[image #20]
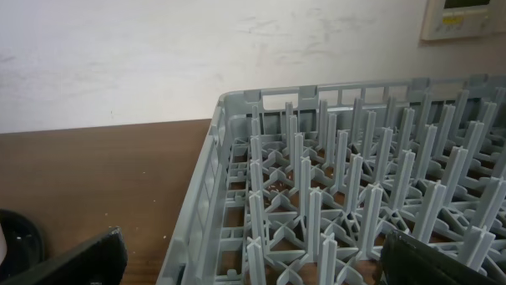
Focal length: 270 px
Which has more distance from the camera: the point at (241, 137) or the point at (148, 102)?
point at (148, 102)
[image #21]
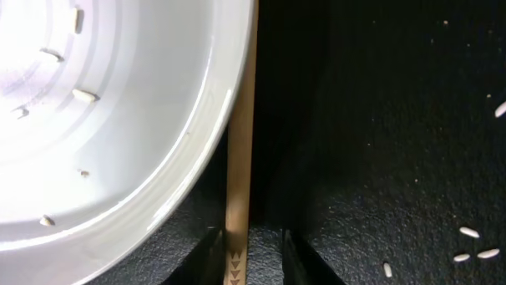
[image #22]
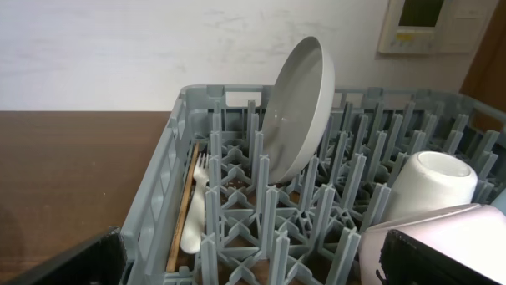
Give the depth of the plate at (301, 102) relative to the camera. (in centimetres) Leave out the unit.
36.0
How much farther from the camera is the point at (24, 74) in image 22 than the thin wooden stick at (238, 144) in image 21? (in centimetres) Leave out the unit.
46.1
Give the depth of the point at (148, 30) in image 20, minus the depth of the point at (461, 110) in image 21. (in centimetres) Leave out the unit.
46.0
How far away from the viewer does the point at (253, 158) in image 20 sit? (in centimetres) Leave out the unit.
40.6
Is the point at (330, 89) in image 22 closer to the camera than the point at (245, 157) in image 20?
Yes
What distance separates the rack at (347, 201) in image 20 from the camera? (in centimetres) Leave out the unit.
31.1
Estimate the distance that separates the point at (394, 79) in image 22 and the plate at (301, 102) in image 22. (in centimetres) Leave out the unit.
38.4
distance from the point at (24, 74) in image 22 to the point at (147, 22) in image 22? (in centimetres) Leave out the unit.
27.8
